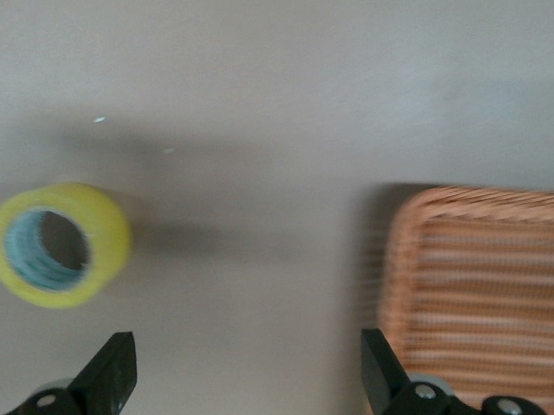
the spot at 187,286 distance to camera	37.8cm
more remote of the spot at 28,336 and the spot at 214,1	the spot at 28,336
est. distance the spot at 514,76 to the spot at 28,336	52.8cm
